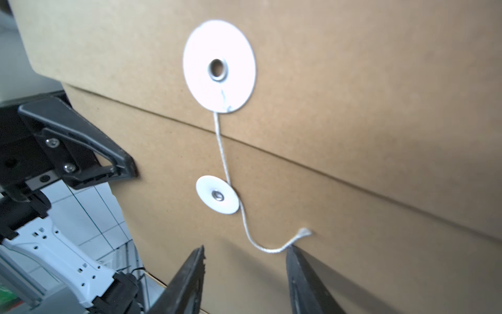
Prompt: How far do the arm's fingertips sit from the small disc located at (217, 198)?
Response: 0.033 m

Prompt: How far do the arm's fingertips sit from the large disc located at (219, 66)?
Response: 0.087 m

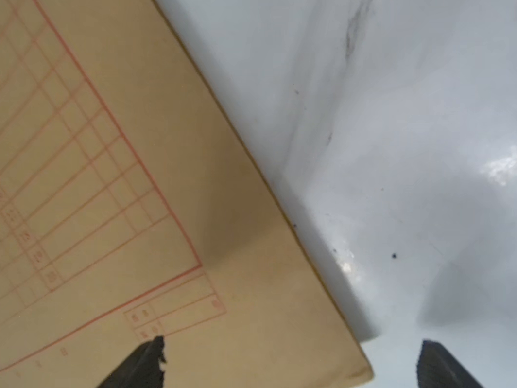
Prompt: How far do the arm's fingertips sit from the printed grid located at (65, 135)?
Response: 0.111 m

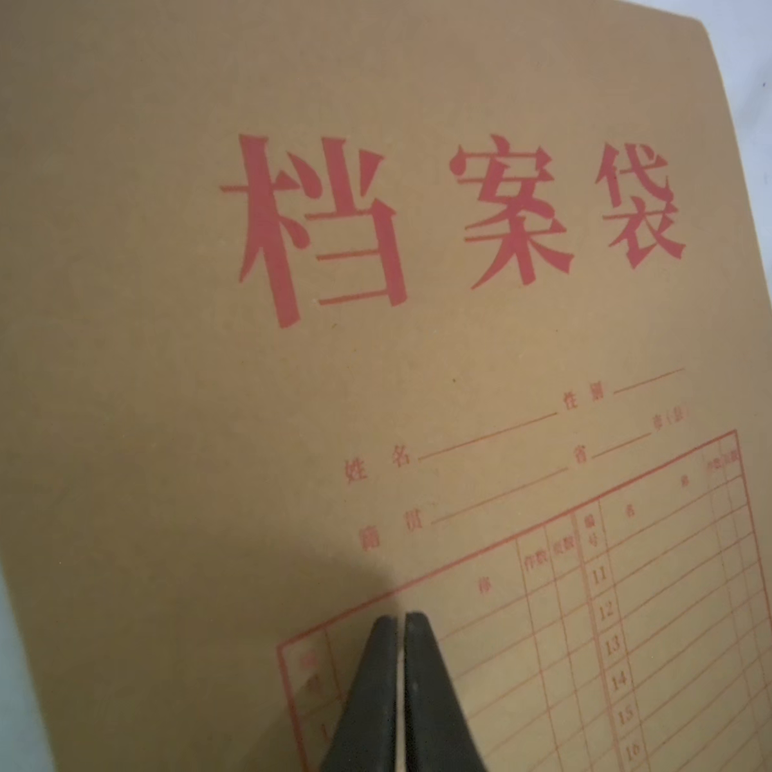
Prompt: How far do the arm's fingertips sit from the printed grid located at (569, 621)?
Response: 0.055 m

